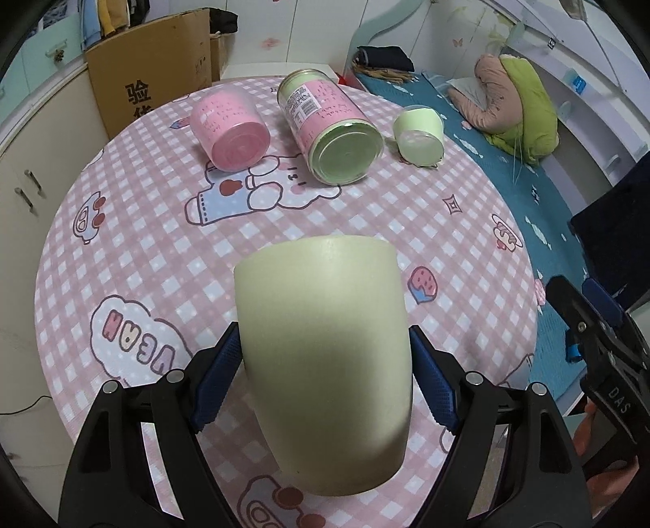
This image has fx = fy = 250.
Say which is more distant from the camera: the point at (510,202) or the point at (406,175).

The point at (510,202) lies farther out.

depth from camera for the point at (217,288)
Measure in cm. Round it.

Depth: 16 centimetres.

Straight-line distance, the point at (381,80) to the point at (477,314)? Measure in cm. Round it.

About 137 centimetres.

